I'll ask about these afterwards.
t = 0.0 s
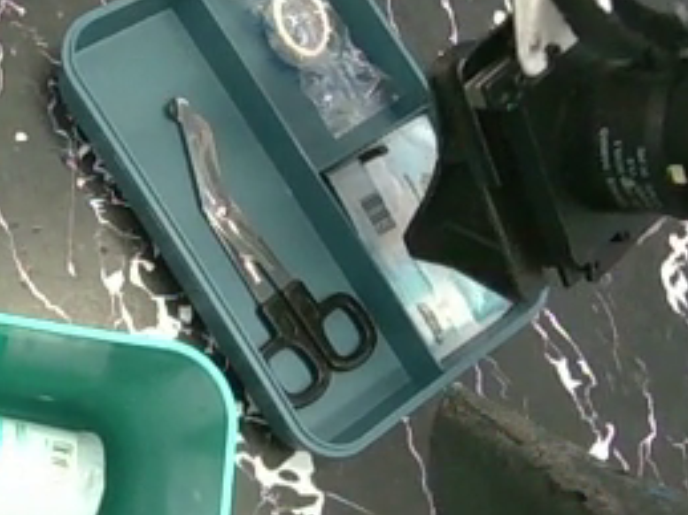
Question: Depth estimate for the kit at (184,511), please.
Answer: Roughly 0.317 metres

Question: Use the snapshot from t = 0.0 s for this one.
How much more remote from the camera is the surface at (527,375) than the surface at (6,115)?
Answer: Roughly 0.094 metres

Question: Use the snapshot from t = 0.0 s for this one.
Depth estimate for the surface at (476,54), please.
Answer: Roughly 0.372 metres

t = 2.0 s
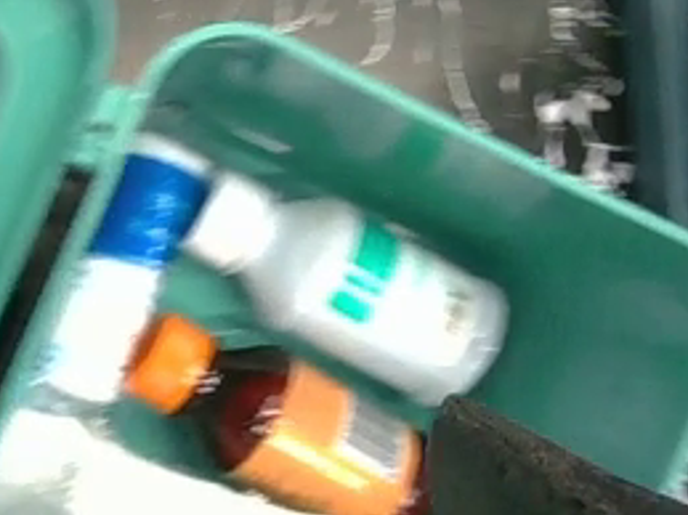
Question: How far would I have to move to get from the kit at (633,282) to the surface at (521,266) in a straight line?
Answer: Roughly 0.044 metres

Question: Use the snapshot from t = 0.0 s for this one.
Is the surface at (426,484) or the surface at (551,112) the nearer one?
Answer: The surface at (551,112)

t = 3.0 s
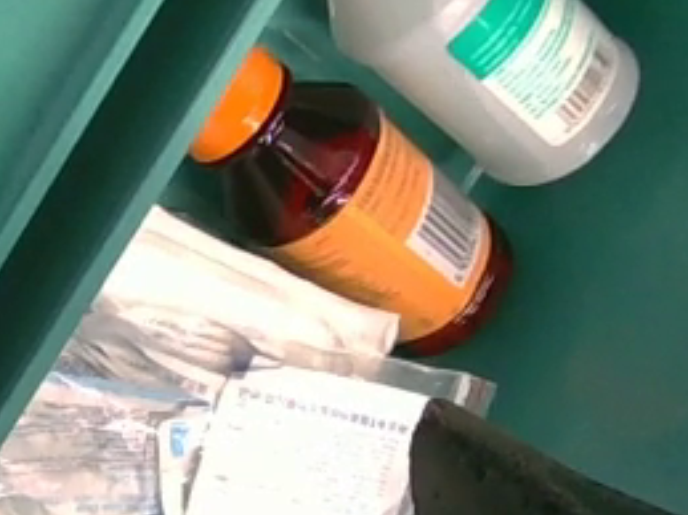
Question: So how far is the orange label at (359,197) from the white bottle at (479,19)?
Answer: Roughly 0.046 metres

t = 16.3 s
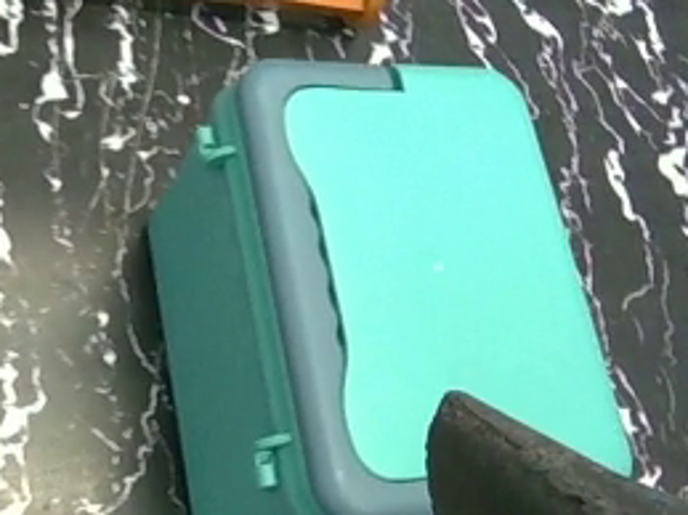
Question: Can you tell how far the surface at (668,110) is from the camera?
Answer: Roughly 0.806 metres

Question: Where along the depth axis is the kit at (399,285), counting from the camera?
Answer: Roughly 0.451 metres

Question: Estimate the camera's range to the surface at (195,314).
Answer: Roughly 0.505 metres

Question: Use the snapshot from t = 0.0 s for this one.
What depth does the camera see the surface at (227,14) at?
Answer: Roughly 0.492 metres

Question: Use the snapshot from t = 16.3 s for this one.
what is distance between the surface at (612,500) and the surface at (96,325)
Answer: Roughly 0.466 metres

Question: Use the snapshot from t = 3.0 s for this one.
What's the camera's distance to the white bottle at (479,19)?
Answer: Roughly 0.235 metres

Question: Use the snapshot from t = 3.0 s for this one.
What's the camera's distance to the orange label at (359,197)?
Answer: Roughly 0.238 metres

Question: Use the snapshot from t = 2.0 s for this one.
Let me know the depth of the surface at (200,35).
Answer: Roughly 0.224 metres

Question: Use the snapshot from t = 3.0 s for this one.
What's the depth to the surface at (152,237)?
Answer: Roughly 0.216 metres

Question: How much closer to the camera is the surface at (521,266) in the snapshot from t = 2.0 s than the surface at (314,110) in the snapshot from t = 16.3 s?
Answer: 0.140 metres

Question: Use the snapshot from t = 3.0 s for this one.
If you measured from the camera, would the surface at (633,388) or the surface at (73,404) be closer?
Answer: The surface at (73,404)

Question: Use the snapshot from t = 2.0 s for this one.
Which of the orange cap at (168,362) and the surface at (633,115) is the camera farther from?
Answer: The surface at (633,115)

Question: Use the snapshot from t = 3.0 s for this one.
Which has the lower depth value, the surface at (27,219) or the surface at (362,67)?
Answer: The surface at (27,219)

